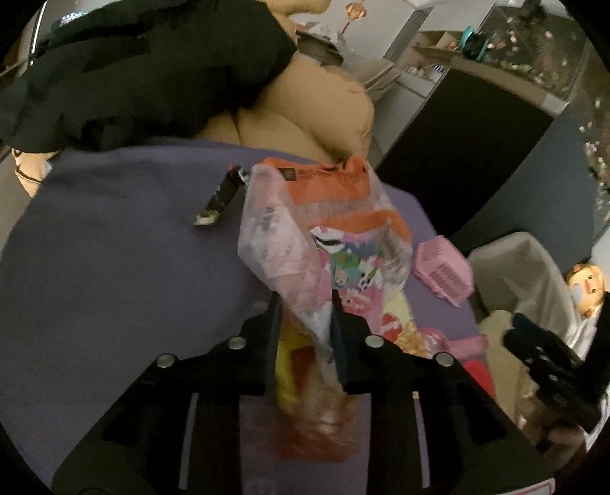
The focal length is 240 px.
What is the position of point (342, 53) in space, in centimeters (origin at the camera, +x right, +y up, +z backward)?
(37.4, 178.7, -164.3)

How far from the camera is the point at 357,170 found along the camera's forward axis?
0.194 metres

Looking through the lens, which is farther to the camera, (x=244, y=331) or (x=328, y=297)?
(x=328, y=297)

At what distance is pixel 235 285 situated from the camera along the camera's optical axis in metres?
0.163

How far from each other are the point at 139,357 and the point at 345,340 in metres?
0.122

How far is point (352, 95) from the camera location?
0.365 metres

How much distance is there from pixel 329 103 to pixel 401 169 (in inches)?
15.68

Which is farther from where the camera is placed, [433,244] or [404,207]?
[404,207]

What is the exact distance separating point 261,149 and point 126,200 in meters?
0.178

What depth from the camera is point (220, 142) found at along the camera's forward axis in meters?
0.266

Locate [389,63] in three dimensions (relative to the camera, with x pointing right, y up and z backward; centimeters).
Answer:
(78.3, 162.1, -152.4)

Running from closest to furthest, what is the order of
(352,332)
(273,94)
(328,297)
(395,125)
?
1. (352,332)
2. (328,297)
3. (273,94)
4. (395,125)

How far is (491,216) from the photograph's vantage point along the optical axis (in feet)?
1.157

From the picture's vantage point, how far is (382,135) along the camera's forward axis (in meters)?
2.352

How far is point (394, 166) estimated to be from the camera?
70.9 centimetres

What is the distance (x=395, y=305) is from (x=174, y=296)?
6.28 inches

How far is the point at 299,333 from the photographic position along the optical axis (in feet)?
0.393
